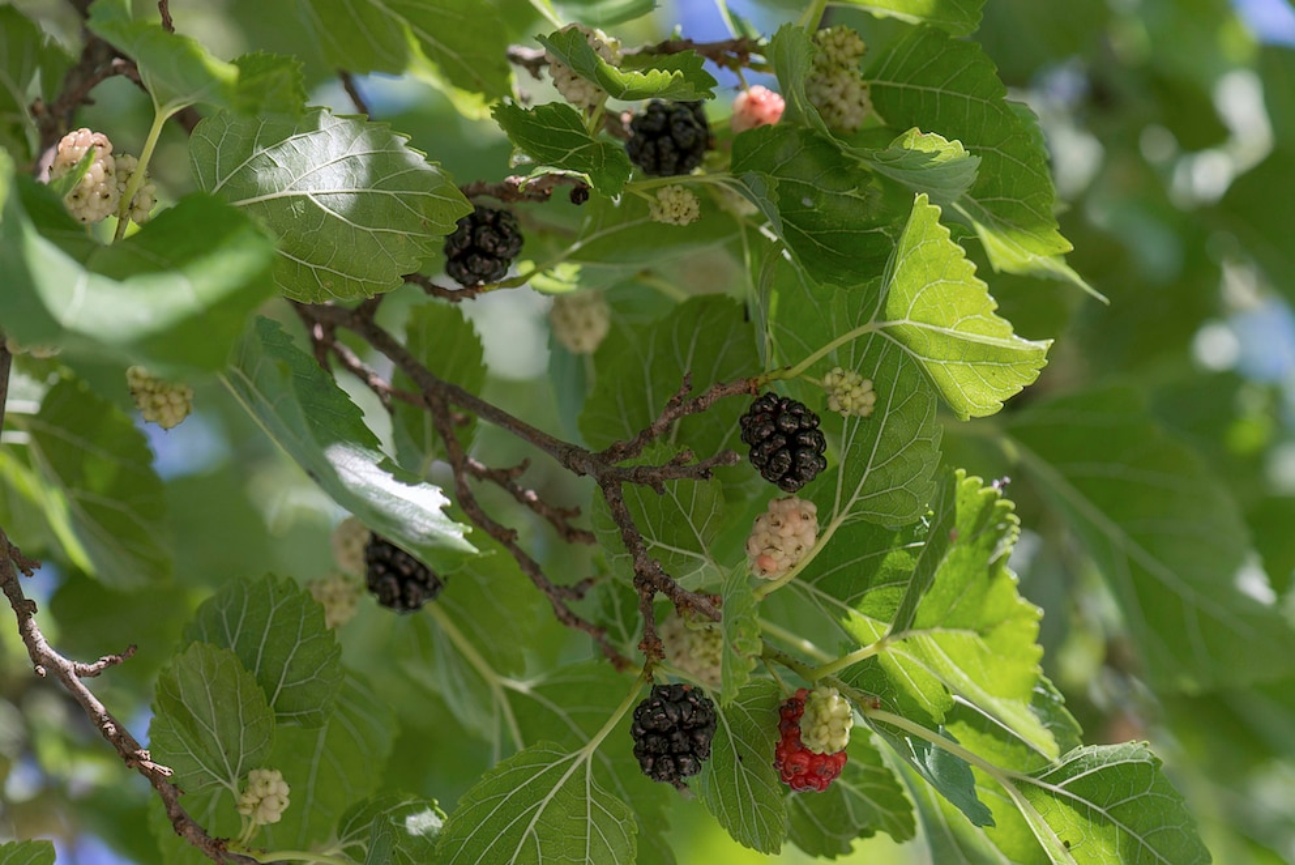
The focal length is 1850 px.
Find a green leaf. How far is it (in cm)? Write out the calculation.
Position in the image: (330, 197)
Edges: (189, 140), (440, 244)
Size in pixels = √((440 − 189)² + (244 − 140)²) = 272 px
Actual size ≈ 4.5 cm
Distance = focal length × actual size / size in pixels = 1850 × 4.5 / 272 = 30.6 cm
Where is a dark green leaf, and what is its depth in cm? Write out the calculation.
Position in the image: (338, 444)
Edges: (239, 345), (445, 554)
Size in pixels = √((445 − 239)² + (554 − 345)²) = 293 px
Actual size ≈ 4.5 cm
Distance = focal length × actual size / size in pixels = 1850 × 4.5 / 293 = 28.4 cm
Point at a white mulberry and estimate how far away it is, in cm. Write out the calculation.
Position in the image: (838, 80)
Edges: (834, 28), (843, 131)
Size in pixels = √((843 − 834)² + (131 − 28)²) = 103 px
Actual size ≈ 1.9 cm
Distance = focal length × actual size / size in pixels = 1850 × 1.9 / 103 = 34.1 cm
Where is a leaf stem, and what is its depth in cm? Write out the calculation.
Position in the image: (479, 669)
Edges: (435, 604), (525, 745)
Size in pixels = √((525 − 435)² + (745 − 604)²) = 167 px
Actual size ≈ 3.4 cm
Distance = focal length × actual size / size in pixels = 1850 × 3.4 / 167 = 37.7 cm
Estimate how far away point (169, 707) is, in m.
0.320
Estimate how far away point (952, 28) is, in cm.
33.5
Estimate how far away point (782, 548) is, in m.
0.309
